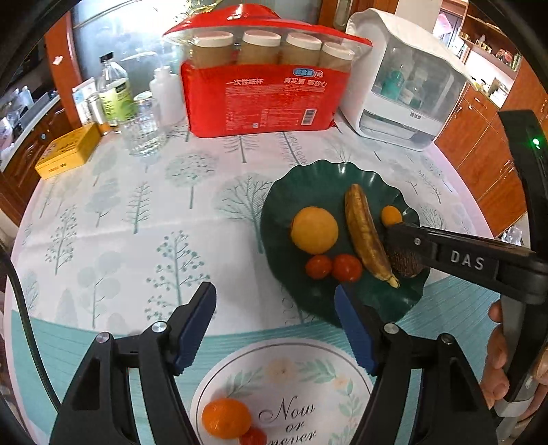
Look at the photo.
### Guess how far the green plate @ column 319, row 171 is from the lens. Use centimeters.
29.6 centimeters

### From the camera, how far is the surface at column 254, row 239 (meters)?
0.253 meters

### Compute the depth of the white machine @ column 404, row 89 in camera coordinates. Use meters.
0.294 meters

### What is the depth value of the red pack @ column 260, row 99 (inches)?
11.4 inches

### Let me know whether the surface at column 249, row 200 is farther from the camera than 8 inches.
Yes

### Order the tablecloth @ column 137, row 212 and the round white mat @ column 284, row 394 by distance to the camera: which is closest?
The round white mat

